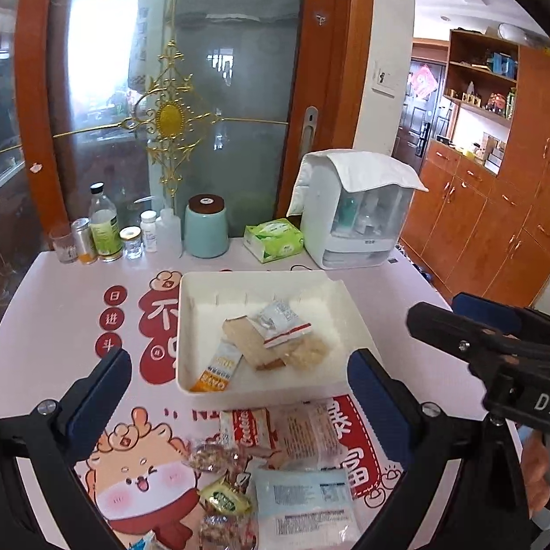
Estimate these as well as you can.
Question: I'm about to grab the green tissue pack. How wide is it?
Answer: 0.097 m.

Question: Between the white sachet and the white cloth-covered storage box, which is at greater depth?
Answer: The white cloth-covered storage box.

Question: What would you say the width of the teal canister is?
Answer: 0.104 m.

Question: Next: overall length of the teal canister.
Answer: 0.156 m.

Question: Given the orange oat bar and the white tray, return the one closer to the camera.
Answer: The orange oat bar.

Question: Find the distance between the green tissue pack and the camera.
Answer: 0.642 m.

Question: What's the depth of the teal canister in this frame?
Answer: 0.606 m.

